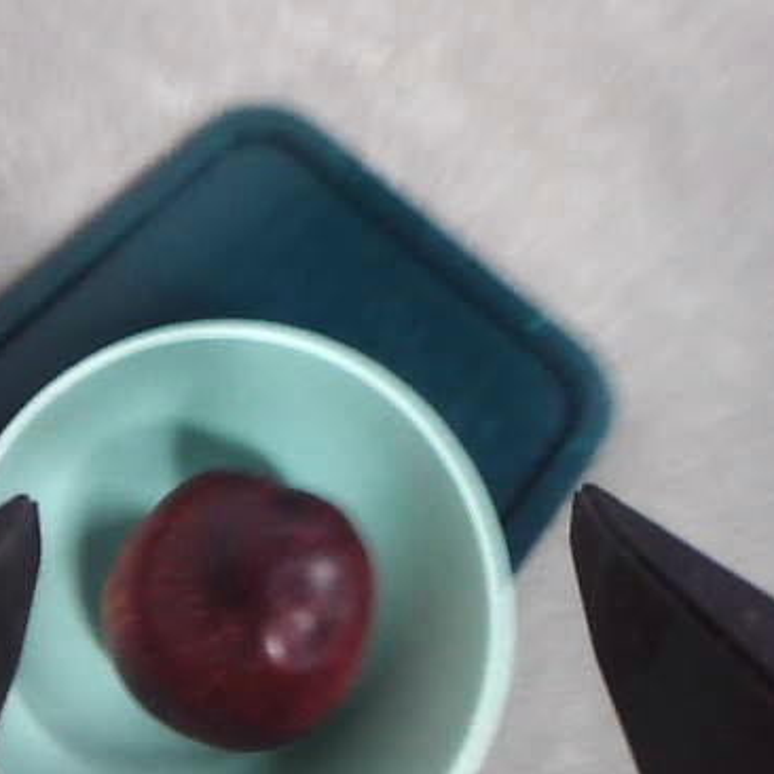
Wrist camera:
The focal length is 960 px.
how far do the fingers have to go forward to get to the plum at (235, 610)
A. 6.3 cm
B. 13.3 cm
A
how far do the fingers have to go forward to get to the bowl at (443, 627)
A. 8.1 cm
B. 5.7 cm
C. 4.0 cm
A
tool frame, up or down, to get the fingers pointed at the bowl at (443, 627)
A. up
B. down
B
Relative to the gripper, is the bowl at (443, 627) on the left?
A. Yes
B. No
B
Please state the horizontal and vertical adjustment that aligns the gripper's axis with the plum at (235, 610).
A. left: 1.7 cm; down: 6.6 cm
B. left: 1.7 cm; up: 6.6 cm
A
